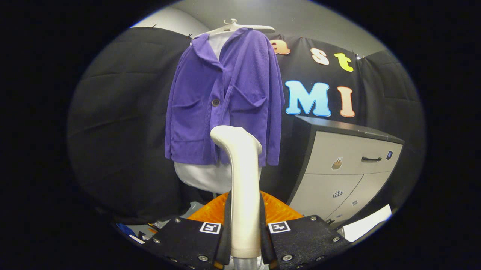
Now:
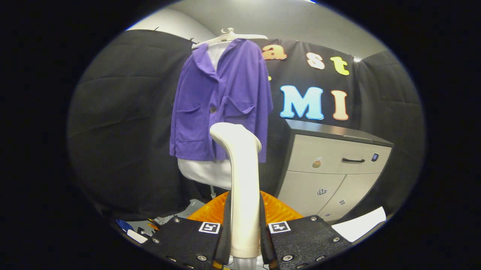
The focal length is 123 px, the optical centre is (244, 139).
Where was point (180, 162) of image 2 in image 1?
[177, 167]
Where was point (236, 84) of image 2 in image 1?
[243, 73]
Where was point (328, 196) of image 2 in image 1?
[343, 198]
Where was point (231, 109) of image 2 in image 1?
[239, 101]
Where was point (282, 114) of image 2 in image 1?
[287, 110]
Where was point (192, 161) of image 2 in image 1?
[191, 164]
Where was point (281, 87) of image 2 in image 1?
[286, 83]
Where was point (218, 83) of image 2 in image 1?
[222, 72]
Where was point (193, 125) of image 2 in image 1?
[191, 122]
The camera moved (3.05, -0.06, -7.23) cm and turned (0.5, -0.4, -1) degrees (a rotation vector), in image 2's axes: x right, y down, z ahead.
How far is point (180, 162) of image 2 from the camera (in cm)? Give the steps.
Same point in image 1: (177, 167)
Lens distortion: too large to triangulate
Depth by eye ≈ 46.0 cm
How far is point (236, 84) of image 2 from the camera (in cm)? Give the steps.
Same point in image 1: (243, 73)
Lens distortion: too large to triangulate
Depth by eye ≈ 37.4 cm
